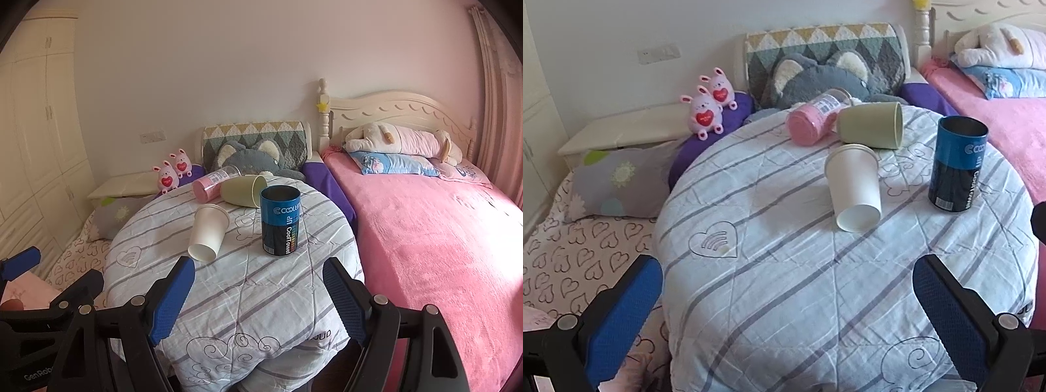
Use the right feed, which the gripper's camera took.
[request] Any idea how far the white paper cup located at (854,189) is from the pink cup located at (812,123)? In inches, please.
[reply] 7.5
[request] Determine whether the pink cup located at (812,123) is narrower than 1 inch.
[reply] No
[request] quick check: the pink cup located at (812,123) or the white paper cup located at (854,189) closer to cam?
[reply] white paper cup
